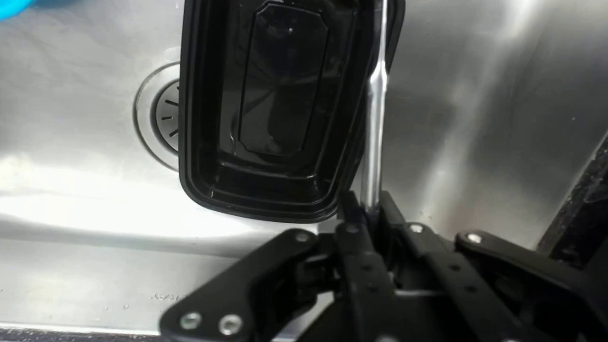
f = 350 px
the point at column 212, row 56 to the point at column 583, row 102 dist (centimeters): 26.6
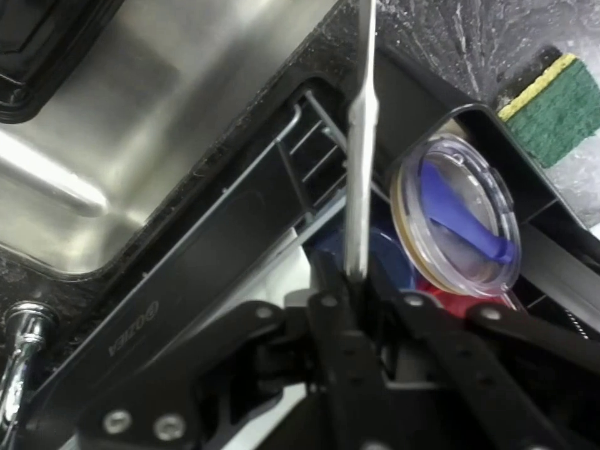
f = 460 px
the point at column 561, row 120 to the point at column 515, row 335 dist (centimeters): 36.8
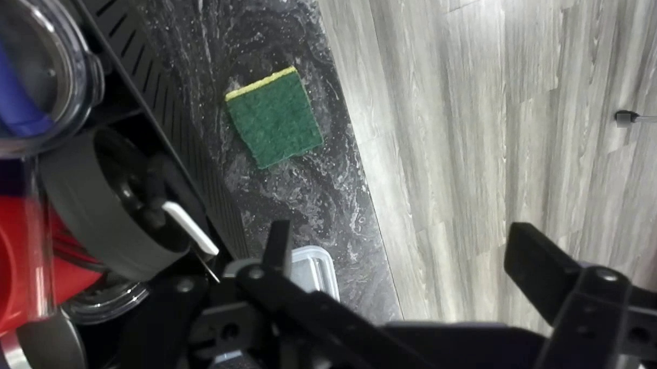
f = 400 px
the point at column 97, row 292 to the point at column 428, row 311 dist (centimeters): 213.5
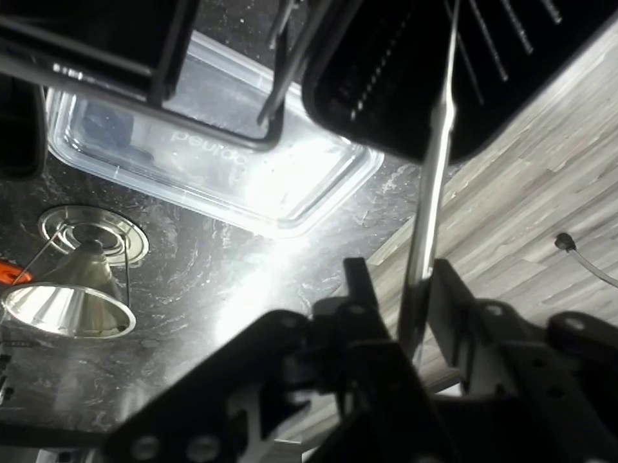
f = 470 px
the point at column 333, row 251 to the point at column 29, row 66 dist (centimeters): 37.9
